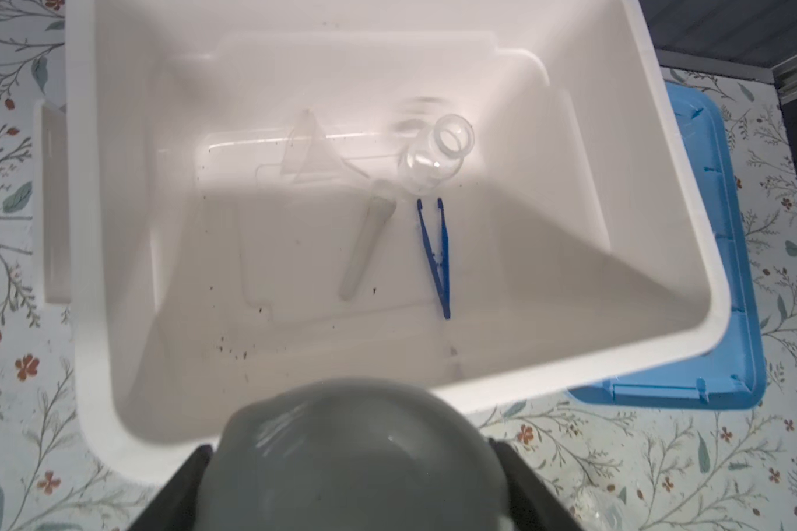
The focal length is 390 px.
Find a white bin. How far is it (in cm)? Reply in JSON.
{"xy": [80, 195], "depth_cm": 16.2}
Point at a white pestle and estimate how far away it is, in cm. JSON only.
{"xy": [367, 236], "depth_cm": 36.1}
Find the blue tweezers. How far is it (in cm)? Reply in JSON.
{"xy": [445, 268], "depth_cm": 36.6}
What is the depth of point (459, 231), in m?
0.385
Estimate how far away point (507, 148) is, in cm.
36.1
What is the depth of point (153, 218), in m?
0.222
